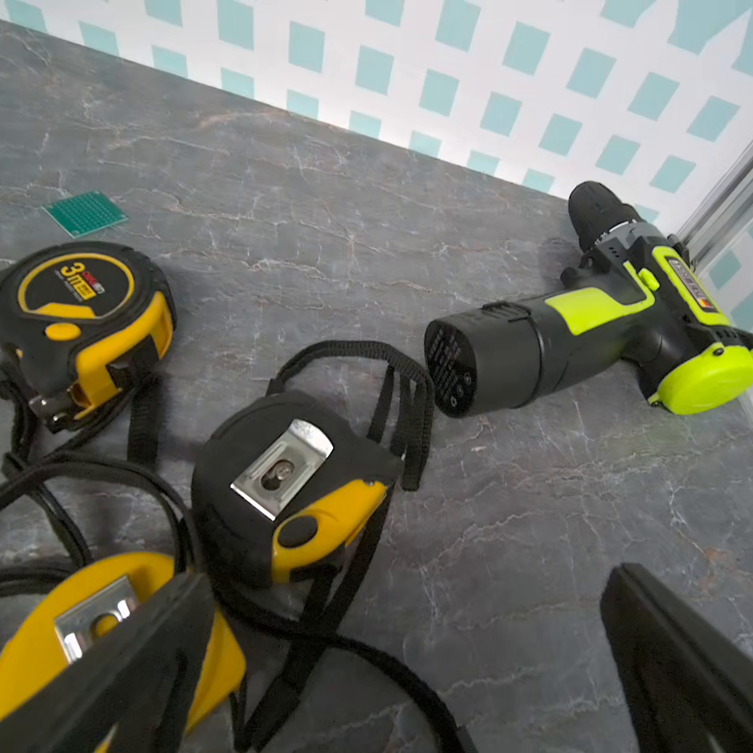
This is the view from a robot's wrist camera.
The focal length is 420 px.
Query: What lateral correction lines the TCP up with the green board seen at x=87, y=213 in centimetres? Round it.
Result: left: 18cm
Query: Project the fingertip-to-green board seen at x=87, y=213 vector onto the approach axis: how long is it in centimetres? Round it.
Result: 19cm
Query: To get the green board seen at x=87, y=213 straight ahead of the gripper, up or down in its camera view?
Result: up
